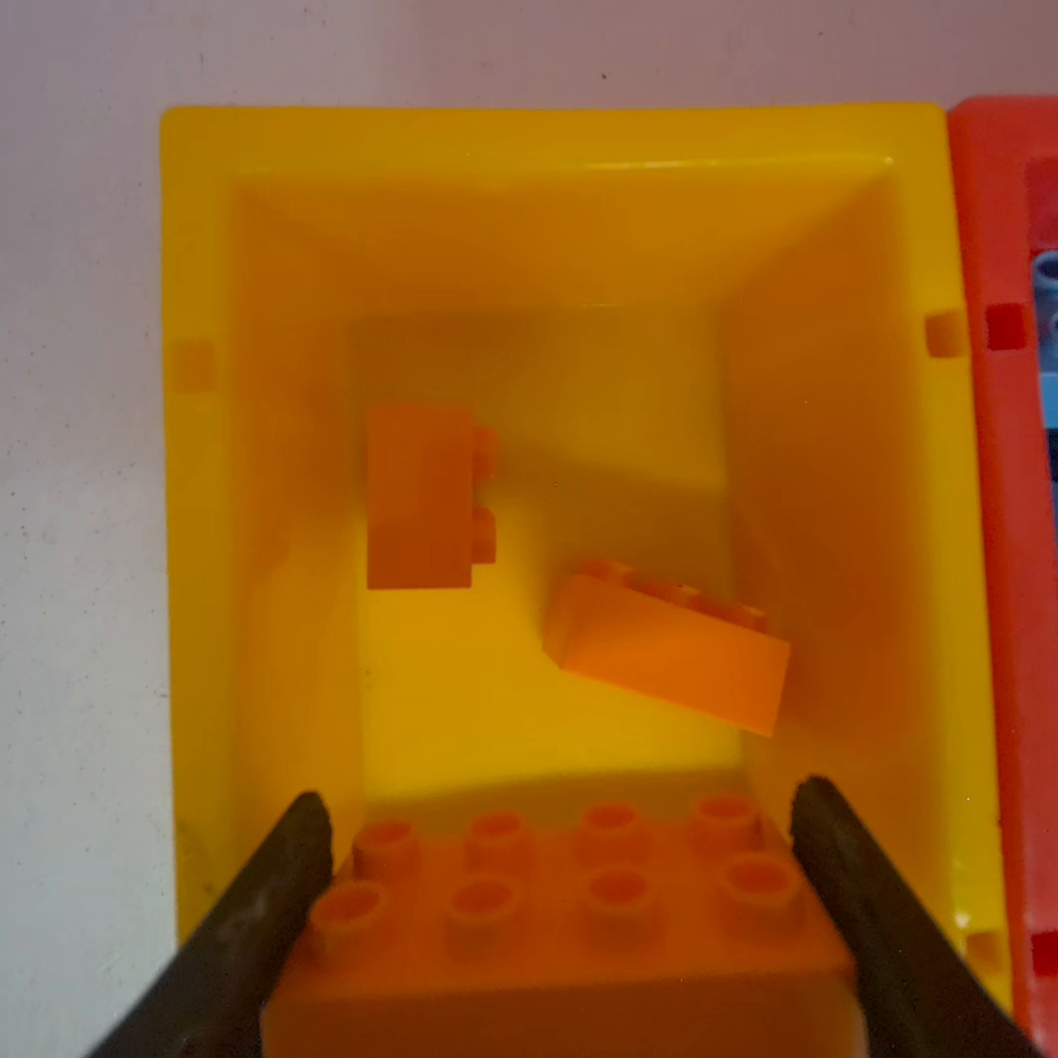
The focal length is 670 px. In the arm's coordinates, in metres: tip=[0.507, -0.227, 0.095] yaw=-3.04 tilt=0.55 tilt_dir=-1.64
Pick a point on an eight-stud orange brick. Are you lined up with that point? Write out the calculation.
Eight-stud orange brick: pixel (563, 914)
Where the gripper would land: (526, 845)
Offset right in the image ≈ 0.002 m
Offset up in the image ≈ 0.001 m
Image right, in the arm's axes = (cos(yaw), sin(yaw)) = (cos(-3.04), sin(-3.04)) = (-0.995, -0.101)
Image up, in the arm's axes = (-sin(yaw), cos(yaw)) = (0.101, -0.995)
Move = offset right × image right + offset up × image up = 0.002 × (-0.995, -0.101) + 0.001 × (0.101, -0.995) = (-0.002, -0.001) m
Target = tip + move = (0.507, -0.227) + (-0.002, -0.001) = (0.505, -0.228) m
Distance to move = √((-0.002)² + (-0.001)²) = 0.002 m
Lined up (within 0.02 m)? 0.002 < 0.02, so yes
